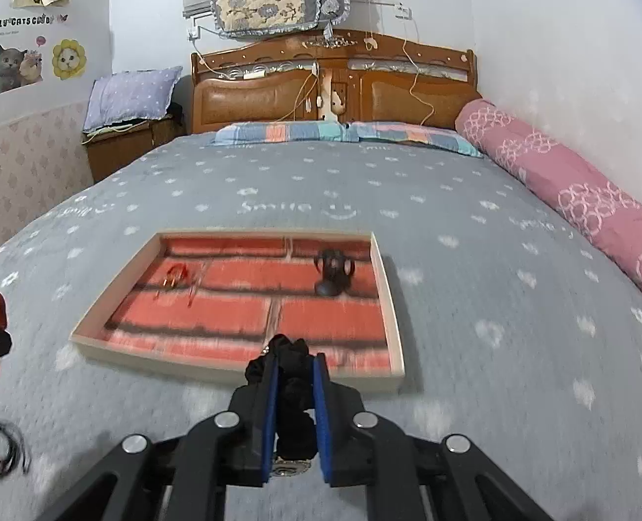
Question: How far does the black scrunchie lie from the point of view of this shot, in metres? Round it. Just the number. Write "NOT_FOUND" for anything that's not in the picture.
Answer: 0.11

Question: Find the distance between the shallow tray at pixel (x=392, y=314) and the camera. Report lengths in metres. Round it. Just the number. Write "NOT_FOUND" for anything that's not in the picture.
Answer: 0.29

